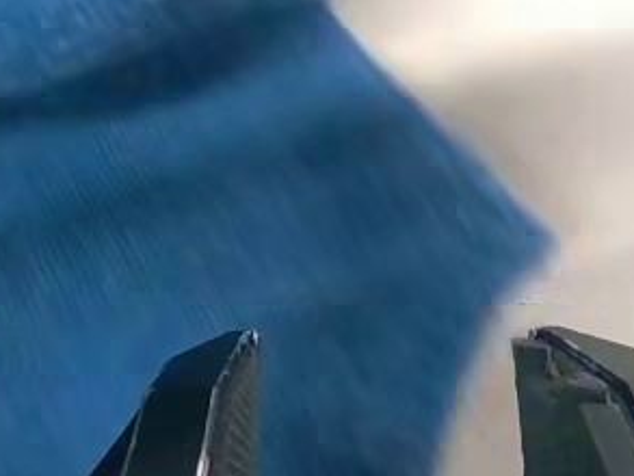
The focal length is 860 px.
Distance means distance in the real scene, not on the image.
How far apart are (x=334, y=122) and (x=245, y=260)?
0.95 inches

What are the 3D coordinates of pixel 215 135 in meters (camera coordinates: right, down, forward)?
(-0.015, -0.015, 0.123)

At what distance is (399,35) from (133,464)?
0.328ft

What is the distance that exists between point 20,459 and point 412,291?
0.057m

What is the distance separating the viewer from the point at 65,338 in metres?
0.116

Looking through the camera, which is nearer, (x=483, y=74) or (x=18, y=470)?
(x=18, y=470)

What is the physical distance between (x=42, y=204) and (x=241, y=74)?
3.4 centimetres

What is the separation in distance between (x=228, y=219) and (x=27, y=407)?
3.7 centimetres

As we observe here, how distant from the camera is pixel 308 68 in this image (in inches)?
5.01

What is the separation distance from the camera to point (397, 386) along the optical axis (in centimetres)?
11.5

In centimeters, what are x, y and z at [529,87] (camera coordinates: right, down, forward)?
(3.6, -2.6, 14.8)

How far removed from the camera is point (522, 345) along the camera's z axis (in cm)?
9.4

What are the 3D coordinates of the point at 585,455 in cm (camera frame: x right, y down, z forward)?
(2.3, 1.9, 7.3)

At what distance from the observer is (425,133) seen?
0.418 feet

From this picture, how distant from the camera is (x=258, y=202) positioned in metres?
0.123

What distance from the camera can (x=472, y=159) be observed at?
12.9cm

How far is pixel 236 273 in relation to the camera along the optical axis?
0.392ft

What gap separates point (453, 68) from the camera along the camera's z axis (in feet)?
0.486

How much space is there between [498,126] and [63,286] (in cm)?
7.5
